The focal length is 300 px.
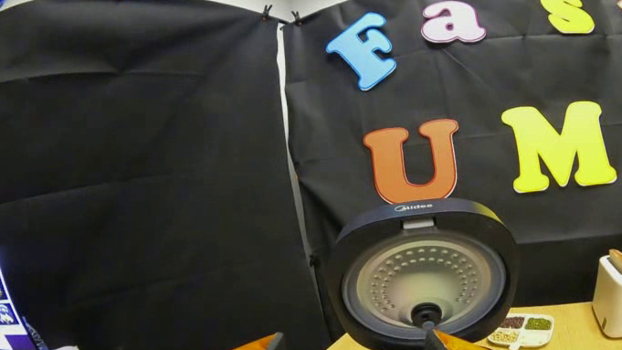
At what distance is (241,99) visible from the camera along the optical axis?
0.979 metres

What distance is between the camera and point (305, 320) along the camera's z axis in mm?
980

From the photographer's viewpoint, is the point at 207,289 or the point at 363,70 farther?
the point at 363,70

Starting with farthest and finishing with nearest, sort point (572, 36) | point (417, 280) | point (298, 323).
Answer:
point (298, 323) → point (572, 36) → point (417, 280)

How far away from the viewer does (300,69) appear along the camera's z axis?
44.03 inches

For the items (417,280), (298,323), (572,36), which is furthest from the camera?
(298,323)

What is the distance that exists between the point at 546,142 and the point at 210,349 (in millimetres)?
1217

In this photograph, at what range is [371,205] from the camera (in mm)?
919

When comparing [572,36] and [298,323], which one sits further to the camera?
[298,323]

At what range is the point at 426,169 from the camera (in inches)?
32.51

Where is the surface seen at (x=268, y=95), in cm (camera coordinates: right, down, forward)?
(-16.9, -34.1, 106.1)

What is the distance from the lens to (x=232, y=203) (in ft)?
2.939

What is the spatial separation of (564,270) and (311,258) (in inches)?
34.27

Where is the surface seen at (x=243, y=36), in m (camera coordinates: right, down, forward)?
(-0.285, -0.620, 1.008)

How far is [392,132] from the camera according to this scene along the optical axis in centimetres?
90.2

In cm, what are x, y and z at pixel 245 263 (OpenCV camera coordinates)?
(-21.9, 31.3, 87.9)

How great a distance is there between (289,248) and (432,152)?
61.1 cm

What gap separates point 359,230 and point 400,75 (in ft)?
2.688

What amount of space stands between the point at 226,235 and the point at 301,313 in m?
0.451

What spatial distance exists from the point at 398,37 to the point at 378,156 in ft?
1.685

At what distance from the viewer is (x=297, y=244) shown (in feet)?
3.410

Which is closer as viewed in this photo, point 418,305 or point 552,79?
point 418,305

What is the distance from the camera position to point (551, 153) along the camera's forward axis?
602 mm
